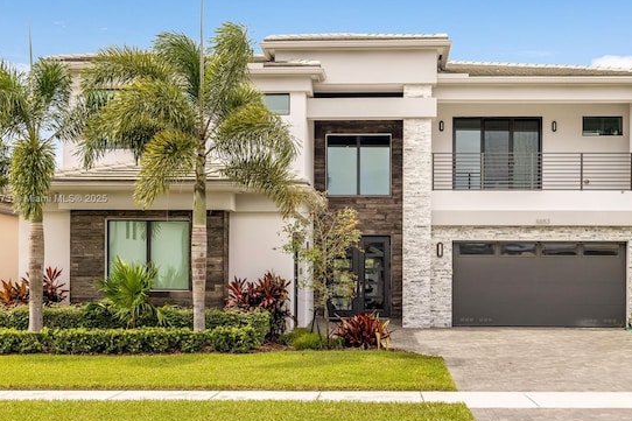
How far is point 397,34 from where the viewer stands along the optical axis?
21160 mm

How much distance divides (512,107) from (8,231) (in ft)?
52.4

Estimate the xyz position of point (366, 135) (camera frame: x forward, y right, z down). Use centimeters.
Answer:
(2175, 152, -224)

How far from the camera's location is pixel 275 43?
68.3ft

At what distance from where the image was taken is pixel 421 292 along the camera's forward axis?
67.3 ft

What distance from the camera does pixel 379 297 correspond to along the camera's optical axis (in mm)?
21758

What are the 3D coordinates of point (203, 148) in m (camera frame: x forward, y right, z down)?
(15.82, -2.44, -1.34)

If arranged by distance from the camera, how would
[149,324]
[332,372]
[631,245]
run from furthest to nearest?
[631,245]
[149,324]
[332,372]

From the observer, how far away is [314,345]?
15.8 meters

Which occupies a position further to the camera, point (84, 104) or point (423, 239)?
point (423, 239)

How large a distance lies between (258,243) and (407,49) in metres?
7.11

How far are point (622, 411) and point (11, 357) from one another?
11337 mm

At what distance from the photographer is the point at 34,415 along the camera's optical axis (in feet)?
31.4

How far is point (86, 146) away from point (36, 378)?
523 cm

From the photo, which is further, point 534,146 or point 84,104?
point 534,146

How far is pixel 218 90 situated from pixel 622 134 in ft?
41.7

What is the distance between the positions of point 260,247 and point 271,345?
115 inches

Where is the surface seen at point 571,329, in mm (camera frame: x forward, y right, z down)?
(20268, 7161, 3328)

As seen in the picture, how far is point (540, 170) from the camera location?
852 inches

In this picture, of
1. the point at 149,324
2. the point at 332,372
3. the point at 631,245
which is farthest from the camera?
the point at 631,245

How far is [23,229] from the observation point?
18369mm

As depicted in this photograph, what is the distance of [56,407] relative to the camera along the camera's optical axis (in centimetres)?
1006
